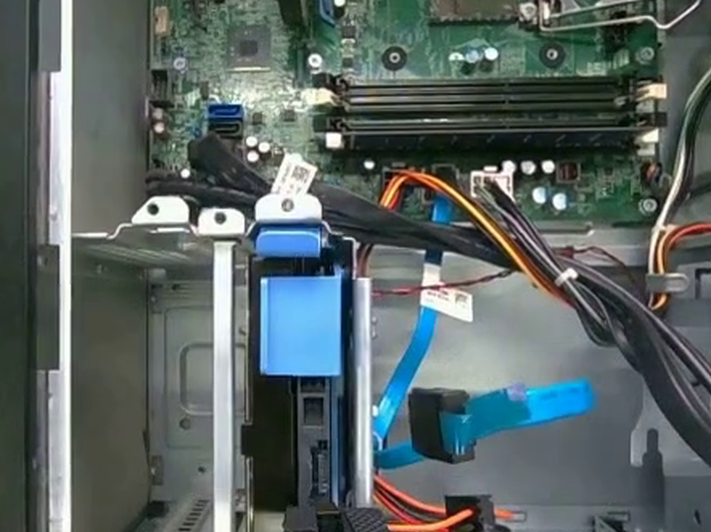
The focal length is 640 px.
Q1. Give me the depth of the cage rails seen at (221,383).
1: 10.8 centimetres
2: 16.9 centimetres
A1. 2: 16.9 centimetres

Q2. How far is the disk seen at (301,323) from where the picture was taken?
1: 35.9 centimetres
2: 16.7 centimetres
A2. 2: 16.7 centimetres

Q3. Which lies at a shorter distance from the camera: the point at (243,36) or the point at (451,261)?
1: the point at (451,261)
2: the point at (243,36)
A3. 1: the point at (451,261)

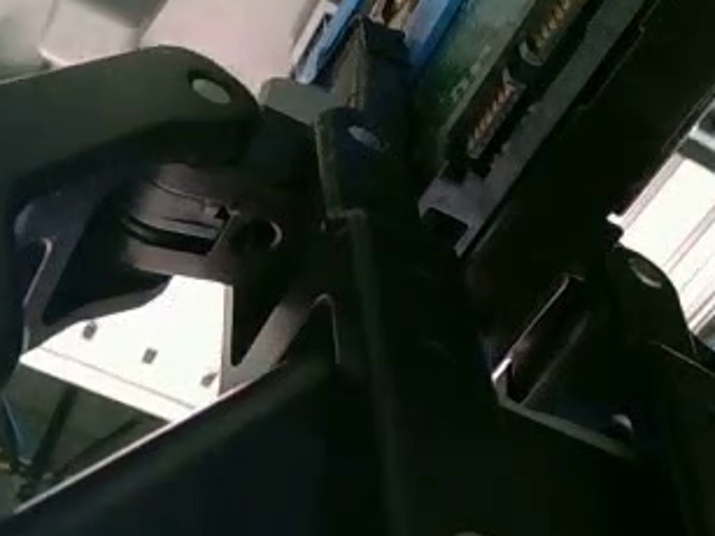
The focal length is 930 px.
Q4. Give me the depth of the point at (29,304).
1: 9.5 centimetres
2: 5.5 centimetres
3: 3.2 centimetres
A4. 1: 9.5 centimetres

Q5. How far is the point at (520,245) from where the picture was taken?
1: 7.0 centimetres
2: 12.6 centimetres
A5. 2: 12.6 centimetres

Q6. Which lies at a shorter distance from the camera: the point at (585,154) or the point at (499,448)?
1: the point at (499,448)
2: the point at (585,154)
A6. 1: the point at (499,448)

